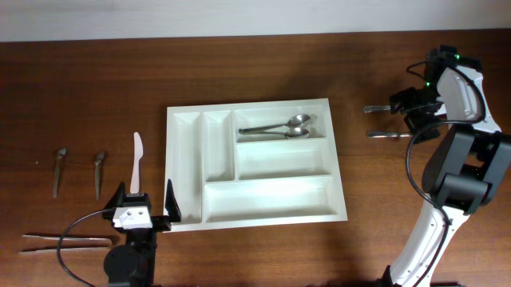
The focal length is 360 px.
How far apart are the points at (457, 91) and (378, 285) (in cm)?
39.6
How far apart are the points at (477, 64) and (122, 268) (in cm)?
73.3
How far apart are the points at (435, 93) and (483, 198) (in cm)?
27.2
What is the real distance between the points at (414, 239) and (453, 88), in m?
0.279
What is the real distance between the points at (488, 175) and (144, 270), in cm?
57.7
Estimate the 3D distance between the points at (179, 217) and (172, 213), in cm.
2.4
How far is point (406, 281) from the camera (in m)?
0.667
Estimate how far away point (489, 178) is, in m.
0.555
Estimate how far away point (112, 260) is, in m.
0.595
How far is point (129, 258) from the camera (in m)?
0.596
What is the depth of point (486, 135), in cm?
55.7
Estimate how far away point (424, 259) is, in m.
0.640
